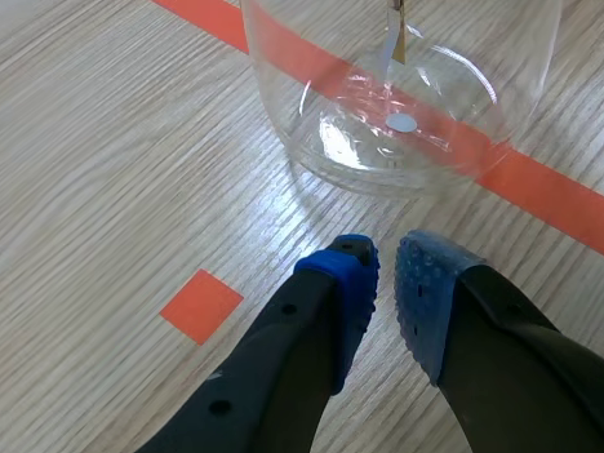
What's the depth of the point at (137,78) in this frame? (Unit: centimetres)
23.1
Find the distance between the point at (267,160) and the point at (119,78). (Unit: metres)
0.089
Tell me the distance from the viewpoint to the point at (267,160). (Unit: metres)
0.193
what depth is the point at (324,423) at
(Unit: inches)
5.5
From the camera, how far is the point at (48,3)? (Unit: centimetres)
27.4
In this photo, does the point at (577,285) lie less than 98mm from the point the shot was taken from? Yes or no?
no
